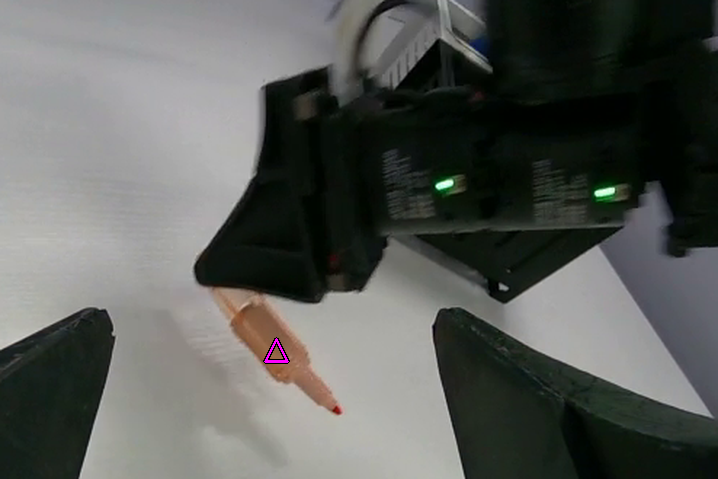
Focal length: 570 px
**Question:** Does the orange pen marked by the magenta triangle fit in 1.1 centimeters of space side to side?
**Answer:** Nope

